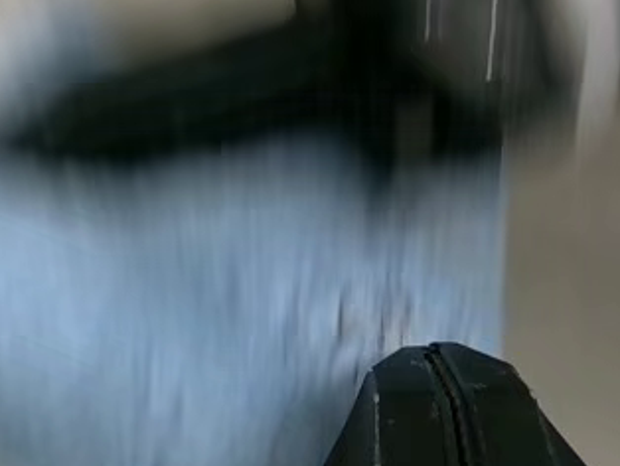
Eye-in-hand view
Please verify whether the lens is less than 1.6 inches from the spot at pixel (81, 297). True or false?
False
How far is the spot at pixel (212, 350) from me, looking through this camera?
About 10.0 centimeters
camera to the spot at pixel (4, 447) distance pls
About 8.9 centimeters
